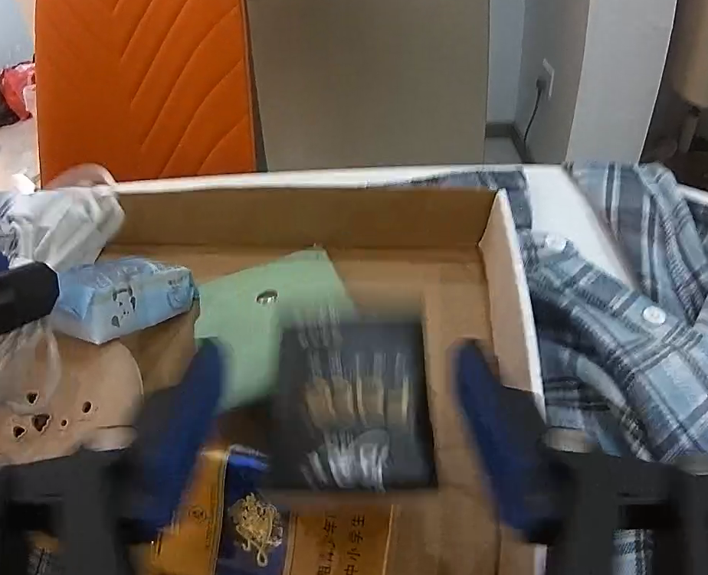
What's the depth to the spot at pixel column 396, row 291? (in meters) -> Close to 0.23 meters.
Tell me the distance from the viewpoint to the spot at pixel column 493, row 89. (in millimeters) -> Depth: 1403 millimeters.
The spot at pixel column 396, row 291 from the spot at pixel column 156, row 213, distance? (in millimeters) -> It's about 138 millimeters.
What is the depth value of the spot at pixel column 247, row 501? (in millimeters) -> 147 millimeters, roughly.
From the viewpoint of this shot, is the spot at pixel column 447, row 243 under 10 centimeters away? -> No
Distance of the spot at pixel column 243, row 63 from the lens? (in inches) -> Roughly 16 inches from the viewpoint.
